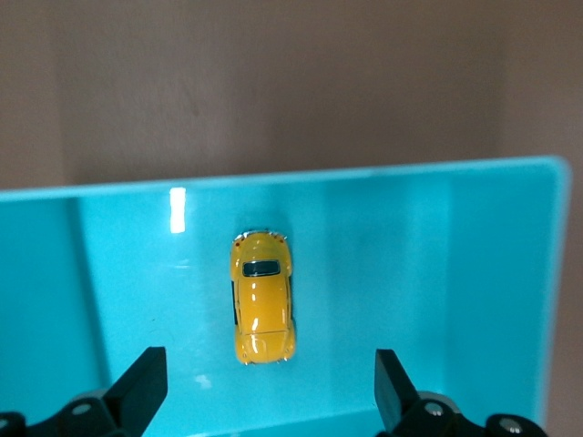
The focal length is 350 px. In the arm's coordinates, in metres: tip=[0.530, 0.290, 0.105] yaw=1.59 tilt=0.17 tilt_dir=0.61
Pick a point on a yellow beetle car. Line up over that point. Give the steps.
Yellow beetle car: at (260, 254)
Going straight down, the gripper lands at: (267, 287)
Gap right in the image ≈ -0.005 m
Gap up in the image ≈ 0.022 m
Image right, in the arm's axes = (cos(yaw), sin(yaw)) = (cos(1.59), sin(1.59)) = (-0.019, 1.000)
Image up, in the arm's axes = (-sin(yaw), cos(yaw)) = (-1.000, -0.019)
Move = gap right × image right + gap up × image up = -0.005 × (-0.019, 1.000) + 0.022 × (-1.000, -0.019) = (-0.022, -0.005) m
Goal = tip + move = (0.530, 0.290) + (-0.022, -0.005) = (0.508, 0.285) m
Length of the move = √((-0.022)² + (-0.005)²) = 0.023 m
Already lined up (within 0.02 m)? 0.023 ≥ 0.02, so no
